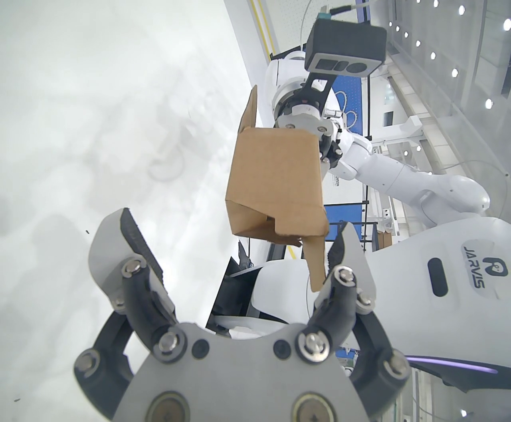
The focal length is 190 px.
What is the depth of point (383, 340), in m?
0.069
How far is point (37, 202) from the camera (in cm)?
16.5
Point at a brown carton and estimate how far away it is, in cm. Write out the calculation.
Pixel: (274, 197)
Edges: (226, 196), (320, 183)
Size in pixels = √((320 - 226)² + (196 - 183)²) = 95 px
Actual size ≈ 7.8 cm
Distance = focal length · actual size / size in pixels = 190 · 7.8 / 95 = 15.6 cm
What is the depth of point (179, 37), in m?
0.329
